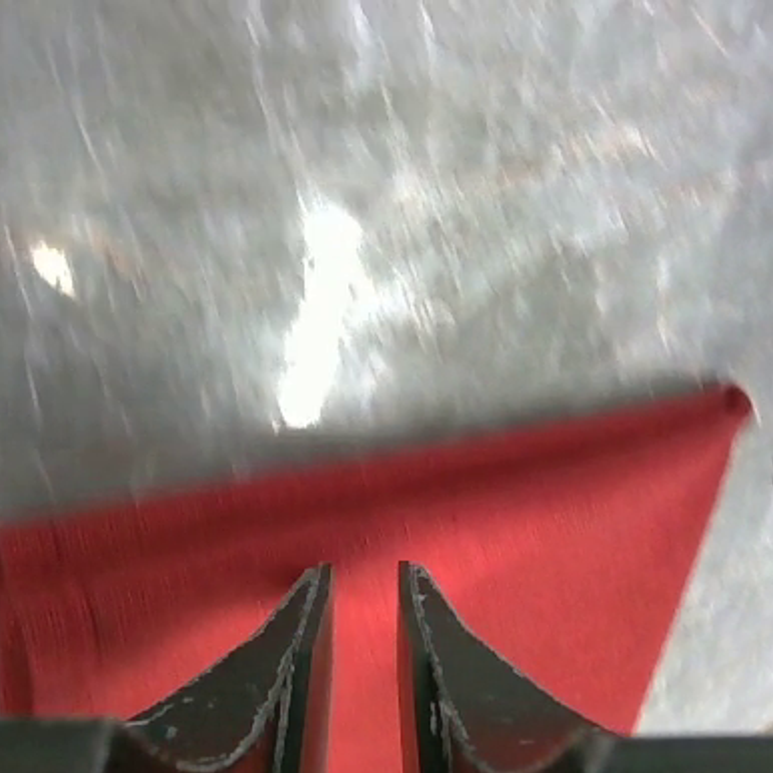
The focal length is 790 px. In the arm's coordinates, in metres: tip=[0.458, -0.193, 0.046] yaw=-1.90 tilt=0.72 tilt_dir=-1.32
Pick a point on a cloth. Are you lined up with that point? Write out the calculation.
Cloth: pixel (557, 531)
Where the gripper would land if it went straight down: (276, 511)
Offset right in the picture ≈ 0.096 m
Offset up in the picture ≈ -0.043 m
Picture right, in the arm's axes = (cos(yaw), sin(yaw)) = (cos(-1.90), sin(-1.90)) = (-0.323, -0.946)
Picture up, in the arm's axes = (-sin(yaw), cos(yaw)) = (0.946, -0.323)
Move = offset right × picture right + offset up × picture up = 0.096 × (-0.323, -0.946) + (-0.043) × (0.946, -0.323) = (-0.072, -0.077) m
Goal = tip + move = (0.458, -0.193) + (-0.072, -0.077) = (0.386, -0.270) m
Length of the move = √((-0.072)² + (-0.077)²) = 0.105 m
Lined up (within 0.02 m)? 0.105 ≥ 0.02, so no
